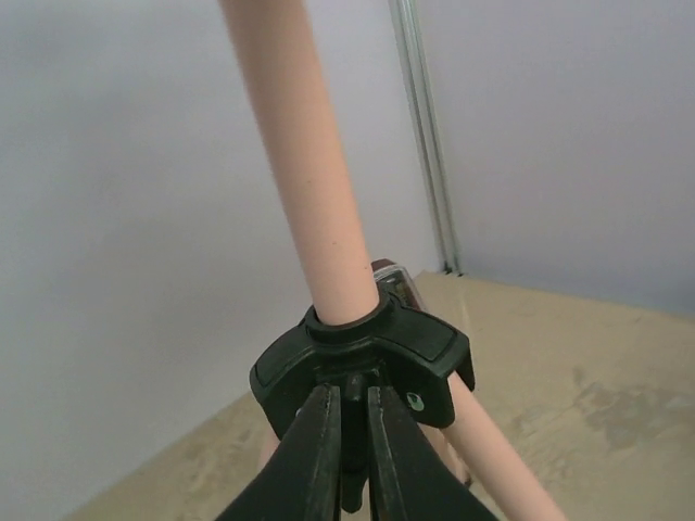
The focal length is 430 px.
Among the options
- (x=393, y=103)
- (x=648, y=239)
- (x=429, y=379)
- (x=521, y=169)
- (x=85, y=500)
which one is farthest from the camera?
(x=393, y=103)

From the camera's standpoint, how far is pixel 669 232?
0.554 meters

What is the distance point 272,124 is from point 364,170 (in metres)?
0.614

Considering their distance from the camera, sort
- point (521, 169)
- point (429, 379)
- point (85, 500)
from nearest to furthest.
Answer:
point (429, 379)
point (85, 500)
point (521, 169)

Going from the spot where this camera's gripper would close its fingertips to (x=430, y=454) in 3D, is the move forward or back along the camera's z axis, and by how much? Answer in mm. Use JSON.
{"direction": "back", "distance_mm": 32}

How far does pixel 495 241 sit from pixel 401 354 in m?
0.706

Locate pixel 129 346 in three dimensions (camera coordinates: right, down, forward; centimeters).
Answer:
(-25.8, 10.0, 49.6)

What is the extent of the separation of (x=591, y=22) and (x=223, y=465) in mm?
697

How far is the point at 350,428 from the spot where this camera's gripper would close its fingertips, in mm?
9

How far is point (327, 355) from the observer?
0.112 metres

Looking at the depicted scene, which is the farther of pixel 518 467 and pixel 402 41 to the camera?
pixel 402 41

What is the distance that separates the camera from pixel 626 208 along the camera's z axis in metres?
0.581

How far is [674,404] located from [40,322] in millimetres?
639

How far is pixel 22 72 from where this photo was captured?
0.401 metres

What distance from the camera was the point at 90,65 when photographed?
0.435 m

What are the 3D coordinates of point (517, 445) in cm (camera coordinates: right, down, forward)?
(16.3, 17.8, 40.7)

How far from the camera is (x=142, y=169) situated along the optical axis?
1.579 ft

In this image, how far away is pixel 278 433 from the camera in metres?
0.116

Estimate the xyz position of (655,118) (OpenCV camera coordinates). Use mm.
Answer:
(377, -176, 516)

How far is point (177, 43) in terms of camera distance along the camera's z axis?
48.7 cm

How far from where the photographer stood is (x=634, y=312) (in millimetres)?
544

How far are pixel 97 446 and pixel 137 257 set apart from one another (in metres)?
0.223

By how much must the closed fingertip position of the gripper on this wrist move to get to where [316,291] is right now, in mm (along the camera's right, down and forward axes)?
(-10, -26, 19)

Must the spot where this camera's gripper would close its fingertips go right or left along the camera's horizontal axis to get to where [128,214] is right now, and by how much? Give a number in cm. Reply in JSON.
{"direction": "left", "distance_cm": 25.1}

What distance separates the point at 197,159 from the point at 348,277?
0.467m

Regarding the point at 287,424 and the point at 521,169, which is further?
the point at 521,169
